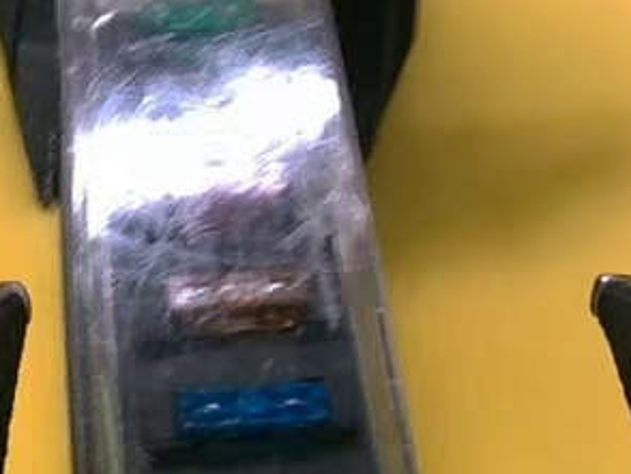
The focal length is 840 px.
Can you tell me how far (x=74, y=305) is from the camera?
0.386 feet

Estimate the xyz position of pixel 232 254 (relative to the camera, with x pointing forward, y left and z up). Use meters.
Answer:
(0.121, 0.012, -0.002)

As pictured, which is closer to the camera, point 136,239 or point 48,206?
point 136,239

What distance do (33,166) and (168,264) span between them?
0.050 metres

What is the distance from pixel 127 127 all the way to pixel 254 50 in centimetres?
2.4

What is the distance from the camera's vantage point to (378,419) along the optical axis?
0.383 ft

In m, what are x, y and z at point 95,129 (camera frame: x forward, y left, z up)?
(0.125, 0.033, 0.016)

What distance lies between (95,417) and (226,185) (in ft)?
0.124

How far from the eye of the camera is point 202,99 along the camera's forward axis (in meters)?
0.128

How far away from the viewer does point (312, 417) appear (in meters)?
0.114

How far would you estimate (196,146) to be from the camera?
0.125 metres

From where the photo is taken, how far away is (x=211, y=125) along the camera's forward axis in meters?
0.127

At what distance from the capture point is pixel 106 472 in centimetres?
10.9

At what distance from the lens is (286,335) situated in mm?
118

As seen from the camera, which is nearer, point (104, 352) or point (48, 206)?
point (104, 352)

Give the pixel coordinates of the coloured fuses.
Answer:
(243, 410)

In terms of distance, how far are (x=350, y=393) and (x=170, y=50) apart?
0.059 metres

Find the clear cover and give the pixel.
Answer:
(219, 282)
